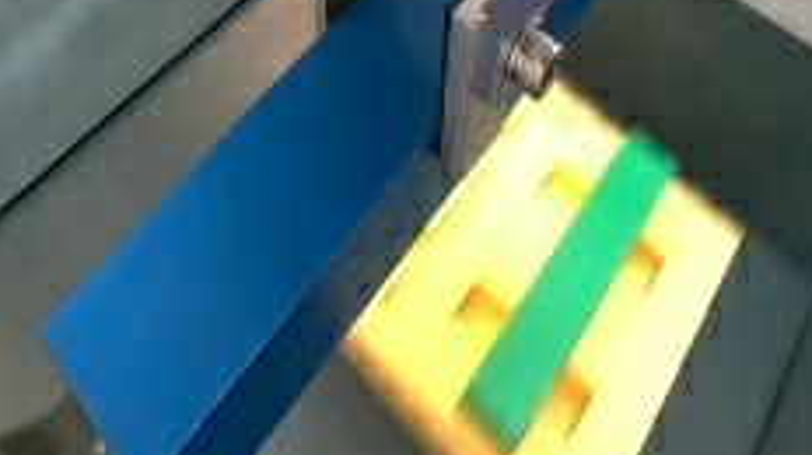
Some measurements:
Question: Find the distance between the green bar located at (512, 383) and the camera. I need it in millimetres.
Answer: The camera is 324 millimetres from the green bar located at (512, 383).

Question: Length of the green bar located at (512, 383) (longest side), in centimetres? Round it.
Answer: Approximately 20 centimetres.

